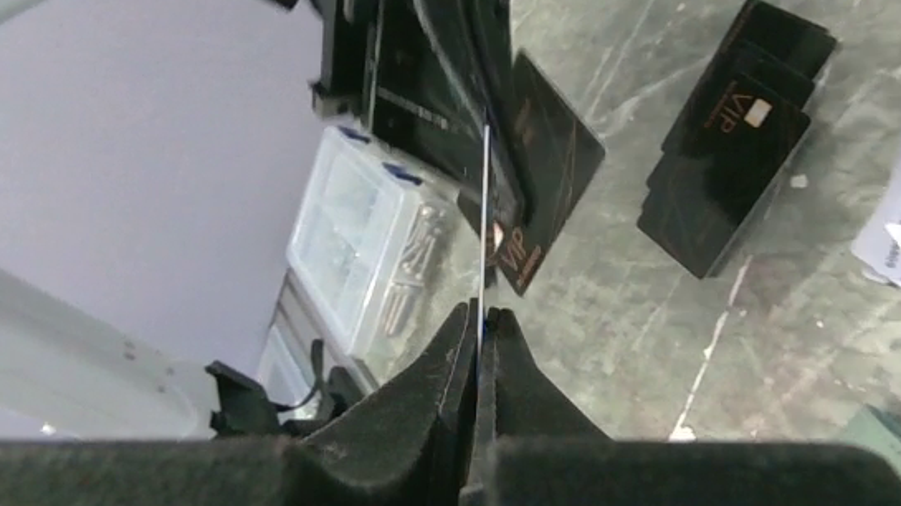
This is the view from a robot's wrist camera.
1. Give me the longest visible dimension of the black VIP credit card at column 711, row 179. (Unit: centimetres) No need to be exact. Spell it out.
nine centimetres
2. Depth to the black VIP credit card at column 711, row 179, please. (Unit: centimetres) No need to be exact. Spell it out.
thirty-three centimetres
